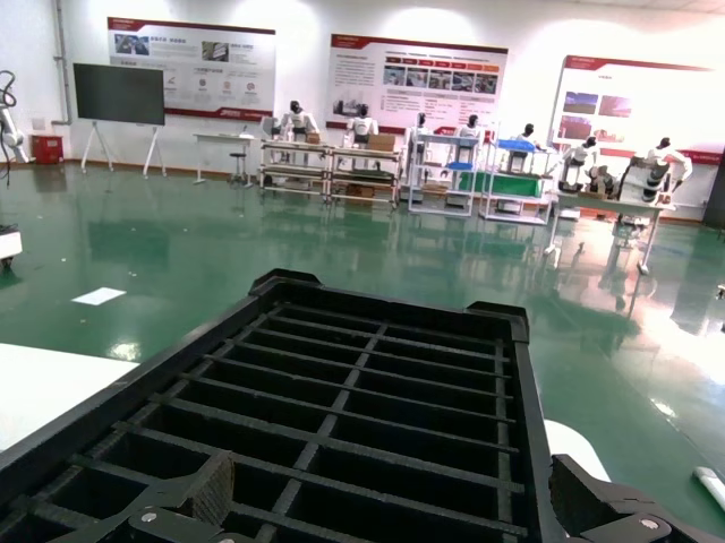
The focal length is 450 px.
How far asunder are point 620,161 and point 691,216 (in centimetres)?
156.5

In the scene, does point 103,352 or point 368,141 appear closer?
point 103,352

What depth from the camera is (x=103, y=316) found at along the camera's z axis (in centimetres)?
243.8

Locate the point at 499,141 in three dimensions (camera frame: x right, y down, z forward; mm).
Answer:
(1802, -1783, 5947)

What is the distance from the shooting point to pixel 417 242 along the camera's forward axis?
4724 millimetres

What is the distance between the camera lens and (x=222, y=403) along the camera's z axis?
385mm

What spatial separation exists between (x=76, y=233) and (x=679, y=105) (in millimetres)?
7476

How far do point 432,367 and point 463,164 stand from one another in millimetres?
5970

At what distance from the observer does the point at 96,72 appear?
6.487m

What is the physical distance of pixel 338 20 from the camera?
624.3 centimetres

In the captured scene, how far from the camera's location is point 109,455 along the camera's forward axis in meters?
0.307

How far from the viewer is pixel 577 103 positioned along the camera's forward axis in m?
6.203

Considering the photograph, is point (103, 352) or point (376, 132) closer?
point (103, 352)

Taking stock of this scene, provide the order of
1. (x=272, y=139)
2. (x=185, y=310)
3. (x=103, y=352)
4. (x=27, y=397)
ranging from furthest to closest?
1. (x=272, y=139)
2. (x=185, y=310)
3. (x=103, y=352)
4. (x=27, y=397)

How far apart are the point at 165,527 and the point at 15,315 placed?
2866 millimetres

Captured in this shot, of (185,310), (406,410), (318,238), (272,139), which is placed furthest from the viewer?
(272,139)

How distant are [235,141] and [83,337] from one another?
506.7cm

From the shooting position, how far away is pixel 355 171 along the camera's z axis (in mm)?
6135

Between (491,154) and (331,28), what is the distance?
9.461 ft

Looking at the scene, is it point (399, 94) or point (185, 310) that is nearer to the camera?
point (185, 310)

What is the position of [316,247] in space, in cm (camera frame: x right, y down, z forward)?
(-45.6, -25.9, 421.3)

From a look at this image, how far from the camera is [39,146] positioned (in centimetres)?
656.2

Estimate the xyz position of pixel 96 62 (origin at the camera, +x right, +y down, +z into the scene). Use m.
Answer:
(-3.966, -3.138, 6.492)
